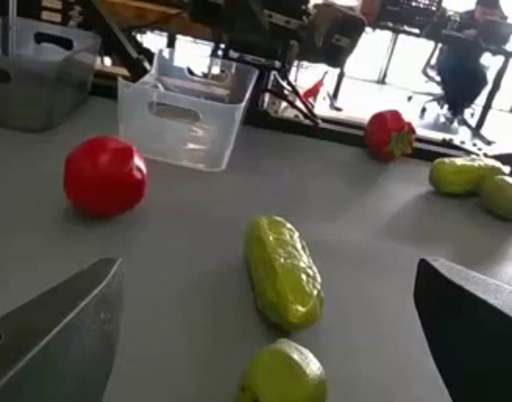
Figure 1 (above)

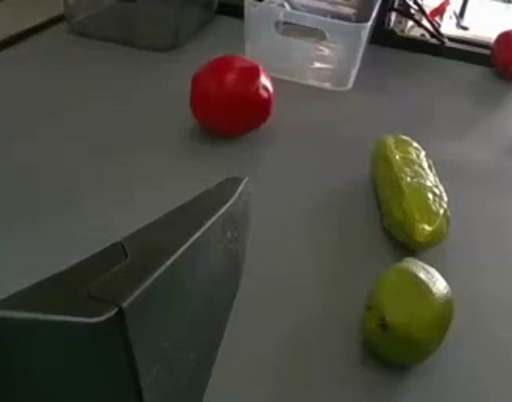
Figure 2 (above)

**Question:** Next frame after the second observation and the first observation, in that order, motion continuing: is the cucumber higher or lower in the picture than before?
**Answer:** Lower.

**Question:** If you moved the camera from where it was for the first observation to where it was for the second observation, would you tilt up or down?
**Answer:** Down.

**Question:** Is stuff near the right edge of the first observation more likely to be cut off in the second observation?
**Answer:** Yes.

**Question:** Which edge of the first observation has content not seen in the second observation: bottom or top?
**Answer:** Top.

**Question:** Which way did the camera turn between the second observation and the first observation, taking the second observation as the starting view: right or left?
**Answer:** Right.

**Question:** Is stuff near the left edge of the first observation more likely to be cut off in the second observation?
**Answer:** No.

